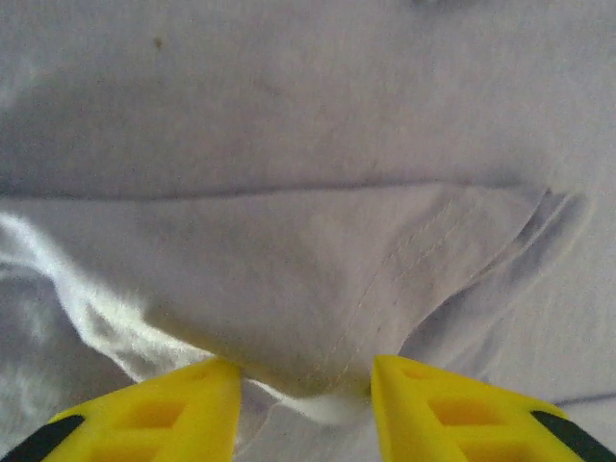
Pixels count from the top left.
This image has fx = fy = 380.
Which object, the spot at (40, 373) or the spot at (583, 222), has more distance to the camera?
spot at (583, 222)
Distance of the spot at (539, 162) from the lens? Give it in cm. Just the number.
15.6
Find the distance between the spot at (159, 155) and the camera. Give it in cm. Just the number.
8.3
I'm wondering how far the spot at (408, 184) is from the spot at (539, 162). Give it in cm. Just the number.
7.4
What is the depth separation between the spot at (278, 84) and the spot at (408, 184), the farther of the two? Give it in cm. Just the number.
2.9
